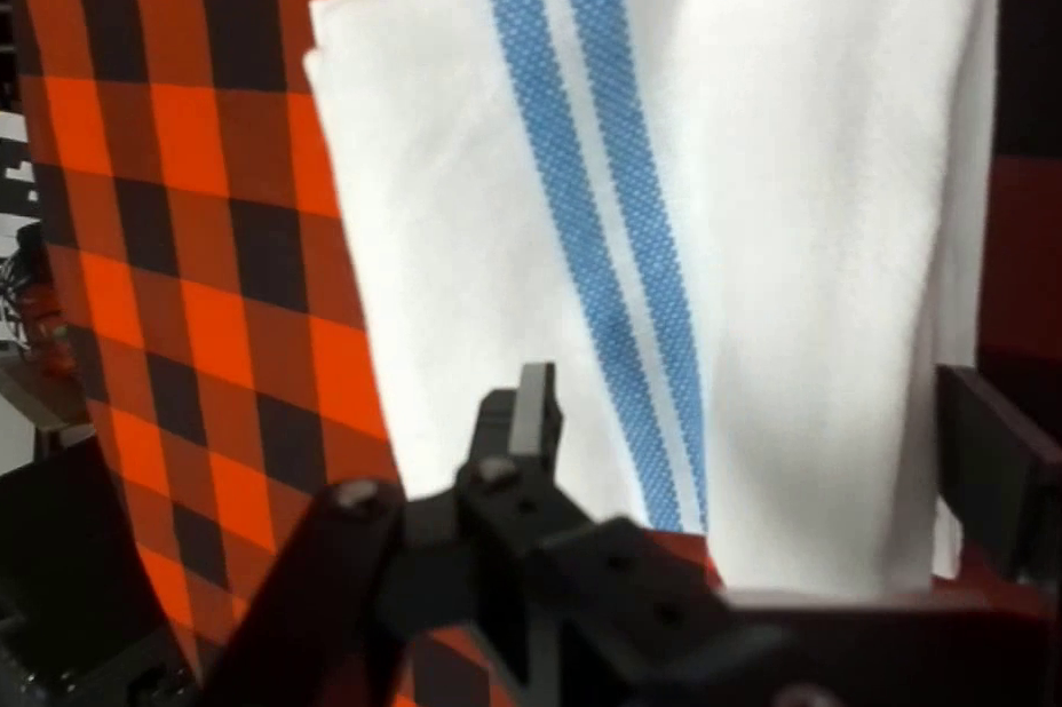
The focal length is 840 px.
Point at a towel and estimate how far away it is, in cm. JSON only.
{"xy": [695, 231], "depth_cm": 18.2}
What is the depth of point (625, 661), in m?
0.084
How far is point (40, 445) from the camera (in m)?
1.684
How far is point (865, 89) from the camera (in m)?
0.149
